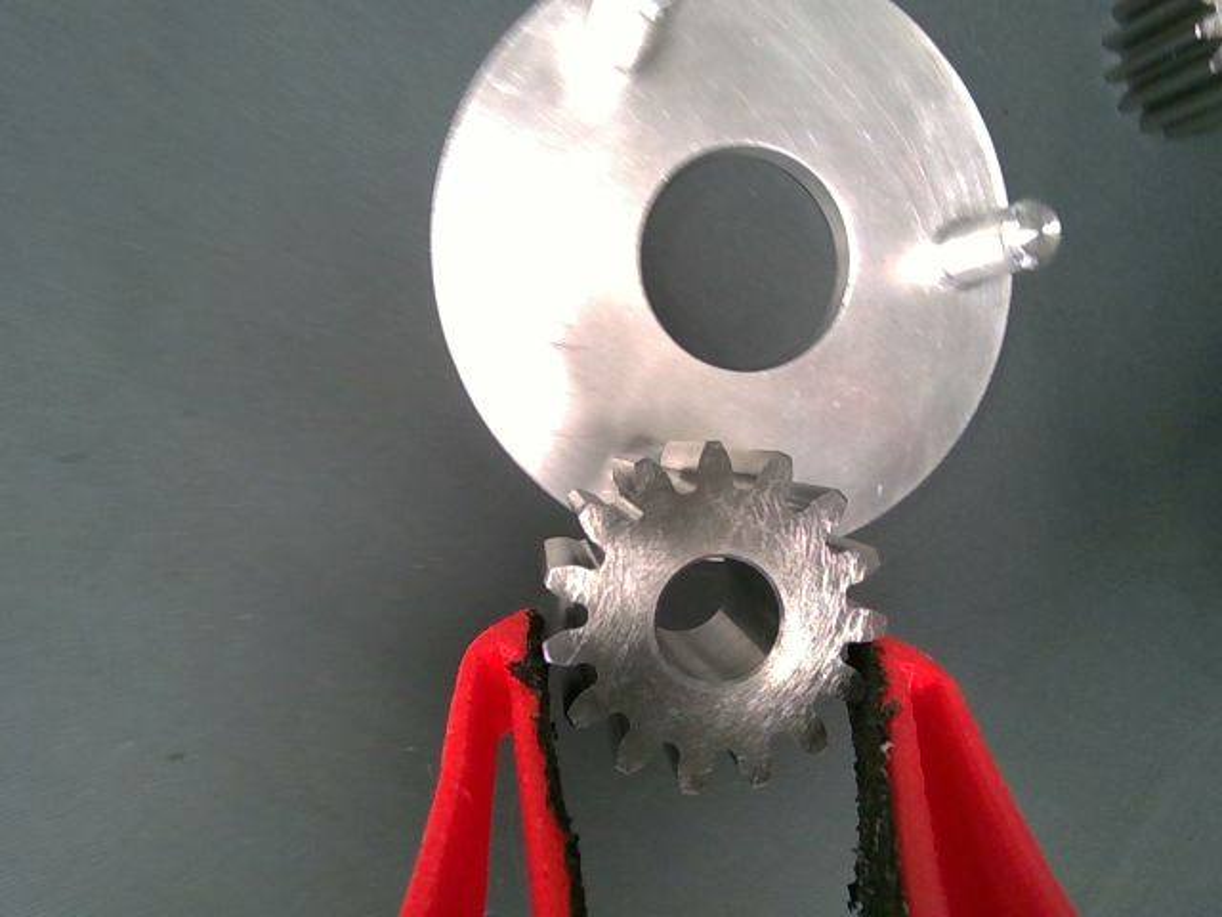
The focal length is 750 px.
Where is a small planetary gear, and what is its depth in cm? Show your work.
Pixel: (732, 682)
Endpoints: (715, 444), (715, 763)
Span in the image = 763 - 444 = 319 px
Real span: about 3.5 cm
Depth = focal length * real span / span in the image = 750 * 3.5 / 319 = 8.2 cm
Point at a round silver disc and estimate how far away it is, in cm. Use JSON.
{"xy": [566, 144], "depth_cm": 15.4}
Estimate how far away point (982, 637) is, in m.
0.190
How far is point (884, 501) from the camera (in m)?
0.175
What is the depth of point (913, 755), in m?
0.069
